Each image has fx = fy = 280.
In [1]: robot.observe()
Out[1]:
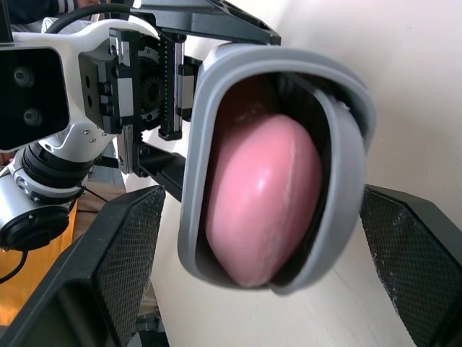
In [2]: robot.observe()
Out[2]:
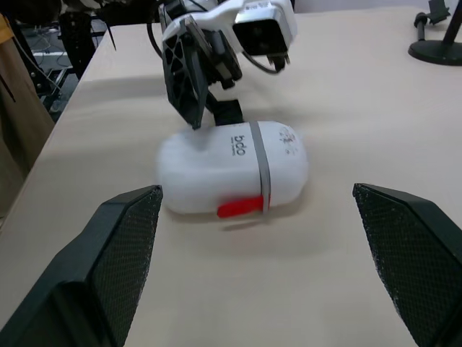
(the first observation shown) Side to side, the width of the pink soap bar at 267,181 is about 1.0 inches.
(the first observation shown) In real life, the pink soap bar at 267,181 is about 1.6 inches long.
